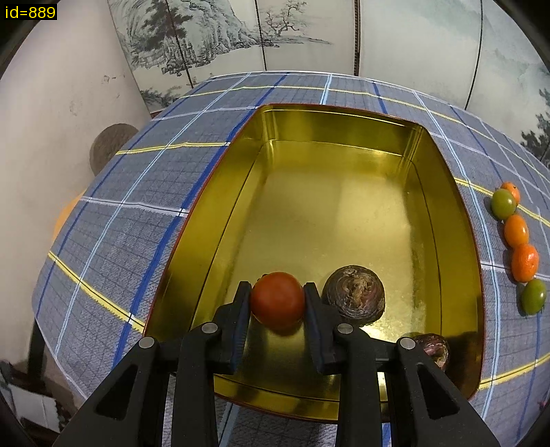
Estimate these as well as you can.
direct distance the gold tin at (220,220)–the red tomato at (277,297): 0.083 meters
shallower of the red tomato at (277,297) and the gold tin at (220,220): The red tomato
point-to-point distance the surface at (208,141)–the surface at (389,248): 0.244 meters
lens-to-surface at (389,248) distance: 0.145 meters
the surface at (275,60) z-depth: 0.767 meters
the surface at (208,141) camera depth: 0.251 meters
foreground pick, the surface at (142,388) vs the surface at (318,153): The surface at (142,388)
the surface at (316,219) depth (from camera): 0.166 meters
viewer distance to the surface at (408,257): 0.139 meters
